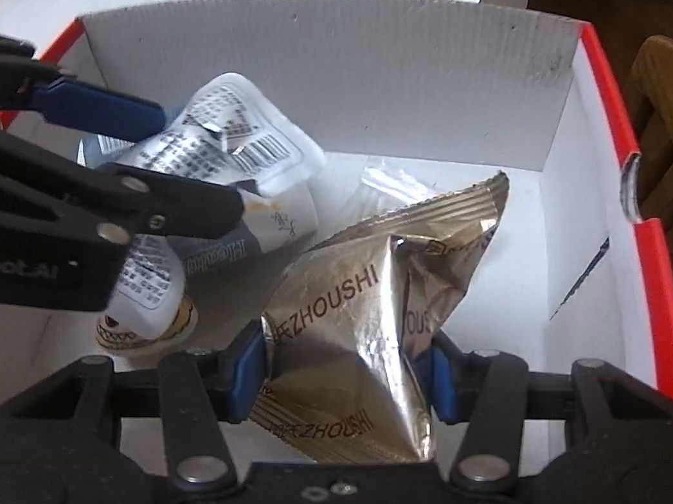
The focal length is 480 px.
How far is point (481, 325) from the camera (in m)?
0.223
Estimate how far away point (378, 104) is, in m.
0.257
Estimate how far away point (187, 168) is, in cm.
16.4
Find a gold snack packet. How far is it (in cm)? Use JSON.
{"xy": [353, 312], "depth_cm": 11.2}
